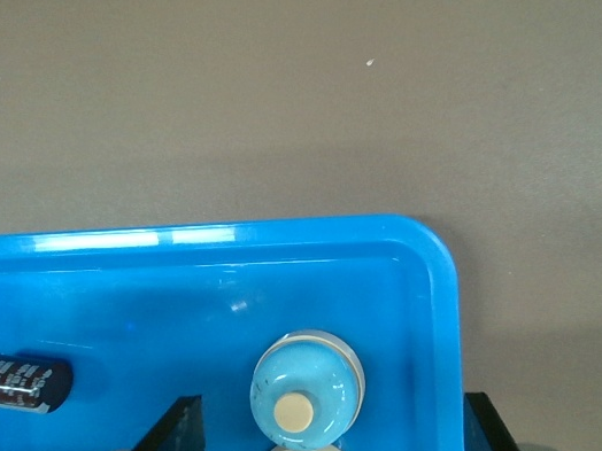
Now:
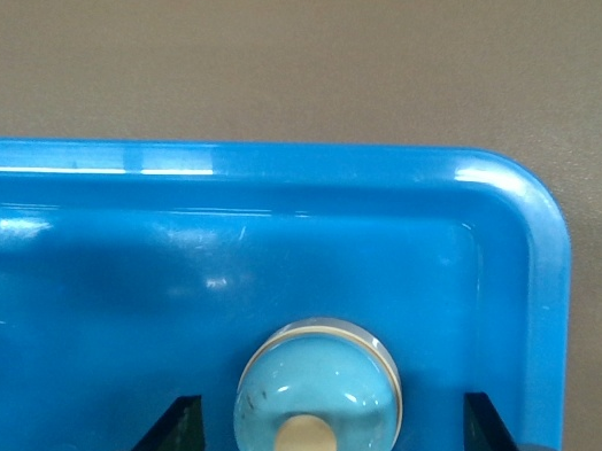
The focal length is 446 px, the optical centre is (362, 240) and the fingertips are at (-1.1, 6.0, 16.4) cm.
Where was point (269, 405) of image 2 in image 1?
[270, 389]
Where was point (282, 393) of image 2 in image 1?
[278, 380]
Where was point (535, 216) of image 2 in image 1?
[431, 255]
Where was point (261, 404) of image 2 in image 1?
[265, 388]
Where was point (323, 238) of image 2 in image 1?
[302, 275]
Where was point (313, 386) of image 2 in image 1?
[297, 375]
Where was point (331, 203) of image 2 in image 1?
[304, 253]
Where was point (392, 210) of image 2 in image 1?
[344, 254]
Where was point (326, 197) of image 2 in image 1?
[300, 251]
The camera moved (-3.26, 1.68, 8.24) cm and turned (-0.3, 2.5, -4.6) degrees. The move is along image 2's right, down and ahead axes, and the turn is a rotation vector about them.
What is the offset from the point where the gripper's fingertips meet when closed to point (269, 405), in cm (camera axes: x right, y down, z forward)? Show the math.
Match in image 1: (270, 389)
Lens distortion: small
With the camera's turn undone = (270, 389) rotated by (0.3, -2.5, 4.6) degrees = (238, 379)
Disparity in x = 238 − 269 = -31 px
Pixels from centre = 238 − 362 = -124 px
Depth = (focal length × move right − pixels from centre × move ahead) ÷ disparity = (446 × (-3.26) − (-124) × 8.24) ÷ (-31) = (-1453.96 − (-1021.76)) ÷ (-31) = -432.2 ÷ (-31) = 13.9 cm
Right of the camera = (x − centre x) × depth ÷ focal length = (269 − 362) × 13.9 ÷ 446 = -2.9 cm
Down from the camera = (y − centre y) × depth ÷ focal length = (405 − 240) × 13.9 ÷ 446 = 5.1 cm
From the fingertips = (right, down, depth) − fingertips = (-2.9, 5.1, 13.9) − (-1.1, 6.0, 16.4) = (-1.8, -0.9, -2.5) cm
If I closed now, would that point be between the fingertips? maybe
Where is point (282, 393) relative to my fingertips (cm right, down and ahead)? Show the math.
Match in image 1: (278, 380)
Lens distortion: small
With the camera's turn undone = (278, 380) rotated by (0.3, -2.5, 4.6) degrees = (247, 371)
Disparity in x = 247 − 282 = -35 px
Pixels from centre = 247 − 362 = -115 px
Depth = (focal length × move right − pixels from centre × move ahead) ÷ disparity = (446 × (-3.26) − (-115) × 8.24) ÷ (-35) = (-1453.96 − (-947.6)) ÷ (-35) = -506.36 ÷ (-35) = 14.5 cm
Right of the camera = (x − centre x) × depth ÷ focal length = (282 − 362) × 14.5 ÷ 446 = -2.6 cm
Down from the camera = (y − centre y) × depth ÷ focal length = (393 − 240) × 14.5 ÷ 446 = 5.0 cm
From the fingertips = (right, down, depth) − fingertips = (-2.6, 5.0, 14.5) − (-1.1, 6.0, 16.4) = (-1.5, -1.0, -1.9) cm
If I closed now, would that point be between the fingertips? maybe
